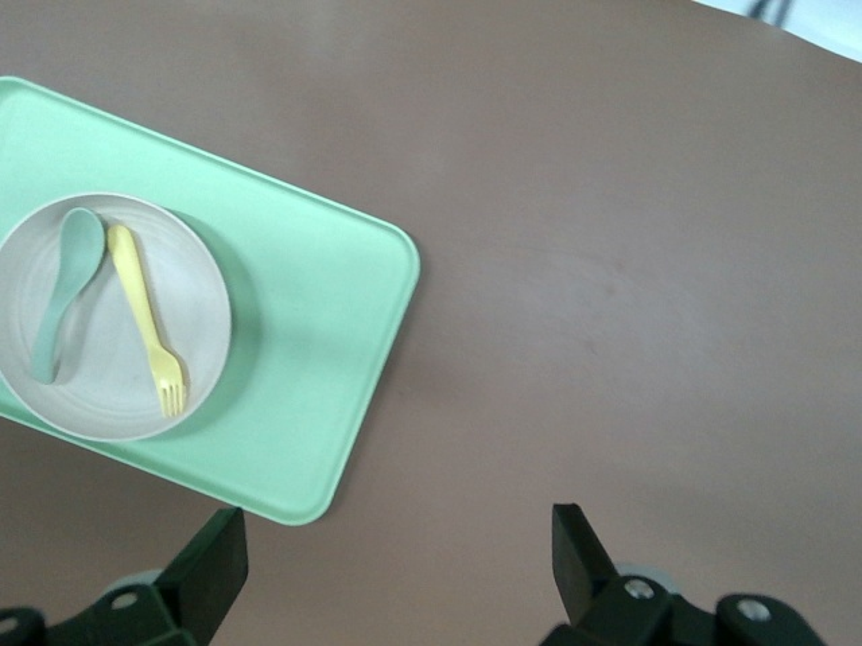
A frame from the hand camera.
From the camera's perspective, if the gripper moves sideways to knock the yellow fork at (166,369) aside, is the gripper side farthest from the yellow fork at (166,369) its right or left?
Right
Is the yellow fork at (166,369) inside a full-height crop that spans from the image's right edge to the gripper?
No
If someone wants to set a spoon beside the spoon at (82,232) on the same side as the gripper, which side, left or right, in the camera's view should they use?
Right
